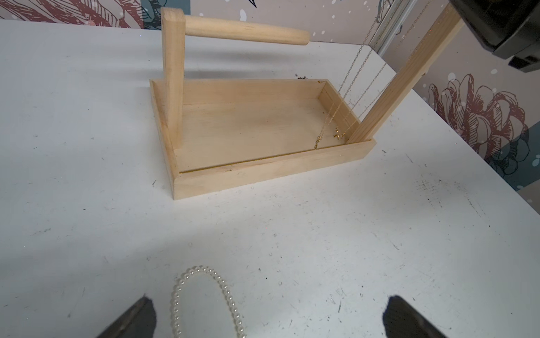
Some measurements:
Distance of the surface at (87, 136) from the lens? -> 27.4 cm or so.
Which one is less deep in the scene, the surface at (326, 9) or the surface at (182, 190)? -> The surface at (182, 190) is closer.
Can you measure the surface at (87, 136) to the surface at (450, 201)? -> 54.3 cm or so.
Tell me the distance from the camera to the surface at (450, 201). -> Around 40.7 cm.
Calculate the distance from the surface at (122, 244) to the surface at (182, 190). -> I'd say 7.1 cm.
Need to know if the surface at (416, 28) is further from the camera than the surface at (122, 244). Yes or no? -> yes
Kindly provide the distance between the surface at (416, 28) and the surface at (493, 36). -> approx 66.5 cm
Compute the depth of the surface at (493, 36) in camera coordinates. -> 13.4 cm.
